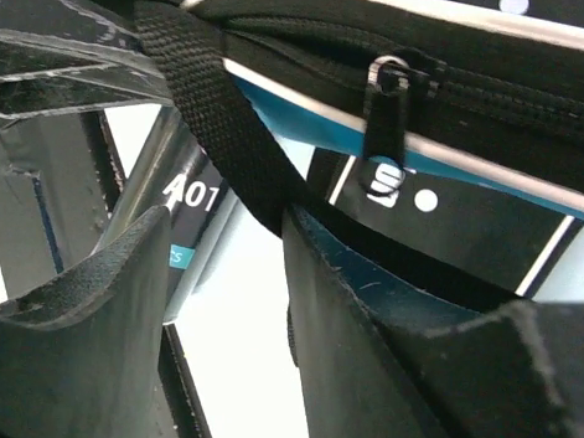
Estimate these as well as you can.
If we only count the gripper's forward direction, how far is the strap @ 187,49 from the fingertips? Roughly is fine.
1 centimeter
